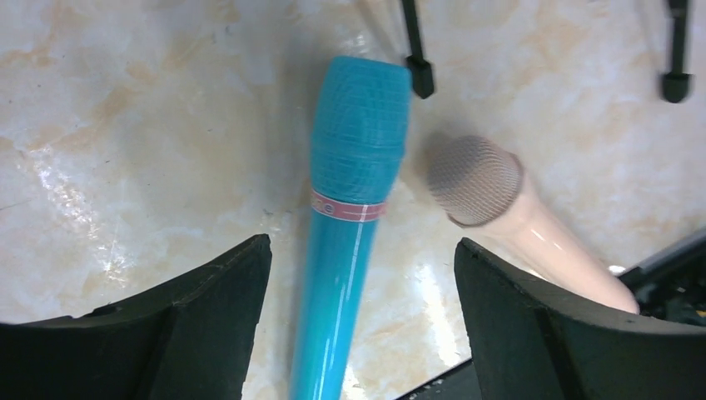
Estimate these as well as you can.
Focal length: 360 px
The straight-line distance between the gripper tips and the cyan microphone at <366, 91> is 0.064 metres.
